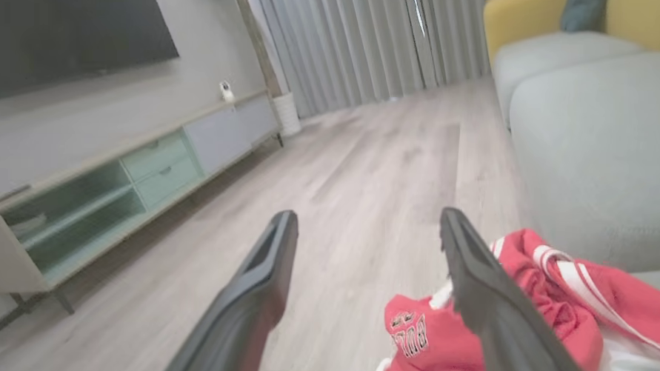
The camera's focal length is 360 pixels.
For the spot at x=572, y=8 and the spot at x=319, y=311, whose distance to the camera is larger?
The spot at x=572, y=8
Estimate the distance that separates the spot at x=13, y=29 and the spot at x=147, y=274.
130cm
the camera and the spot at x=147, y=274 less than 290cm apart?
Yes
What's the depth to the spot at x=421, y=309?
32cm
Q: distance between the spot at x=421, y=309 and the spot at x=367, y=93?
374cm
